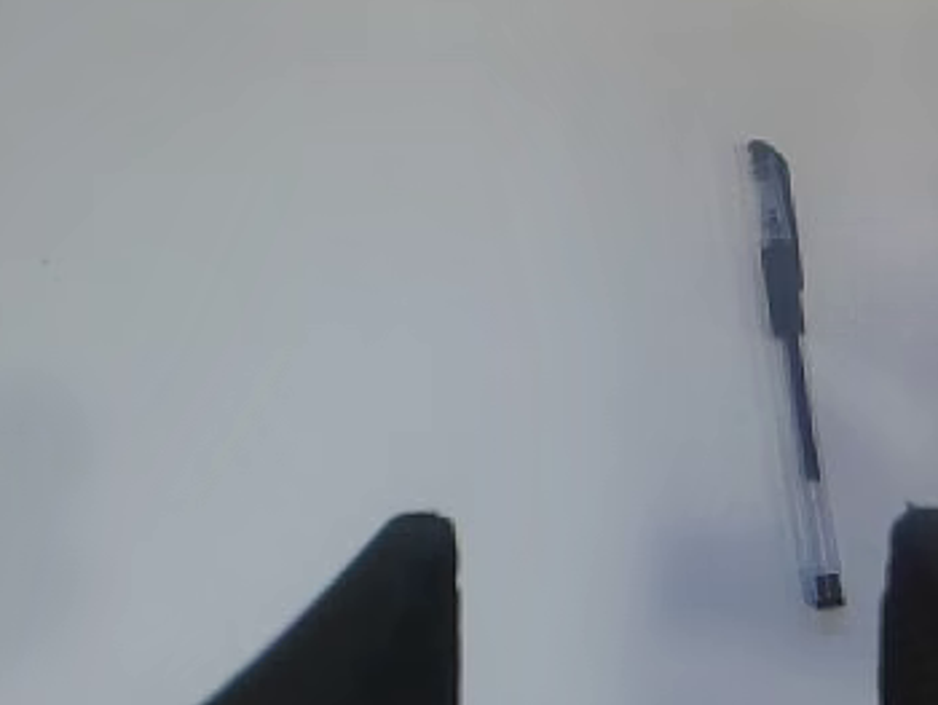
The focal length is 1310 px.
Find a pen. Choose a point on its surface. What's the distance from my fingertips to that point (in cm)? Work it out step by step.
Where the fingertips would meet: at (671, 605), depth: about 12.0 cm
Pen: at (781, 234), depth: about 42.1 cm
Ahead = object depth - fingertip depth = 42.1 - 12.0 = 30.1 cm
Right of the fingertips: about 4.1 cm
Down from the fingertips: about -3.9 cm
Distance = sqrt(ahead^2 + right^2 + down^2) = sqrt(30.1^2 + 4.1^2 + (-3.9)^2) = 30.6 cm
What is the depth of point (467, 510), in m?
0.38
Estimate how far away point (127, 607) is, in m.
0.35
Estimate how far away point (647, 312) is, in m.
0.41
